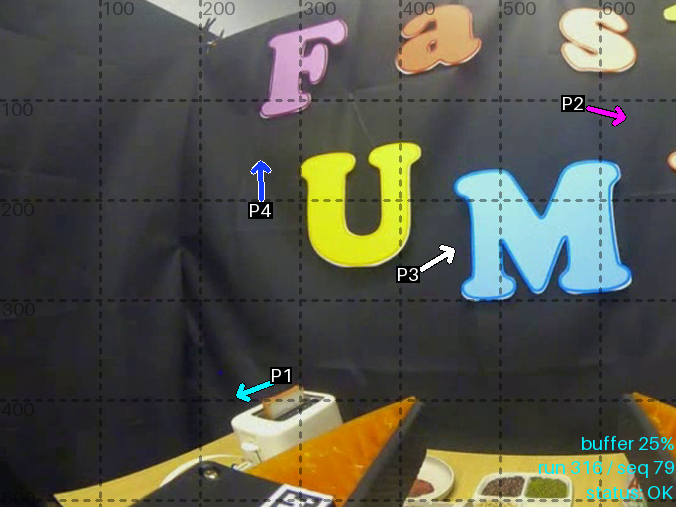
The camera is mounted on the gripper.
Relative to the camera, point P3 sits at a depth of 31.5 inches.
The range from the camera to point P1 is 40.8 inches.
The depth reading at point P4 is 40.3 inches.
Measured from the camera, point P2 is 25.0 inches away.
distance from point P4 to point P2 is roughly 33.7 inches
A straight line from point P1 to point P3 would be 28.3 inches long.
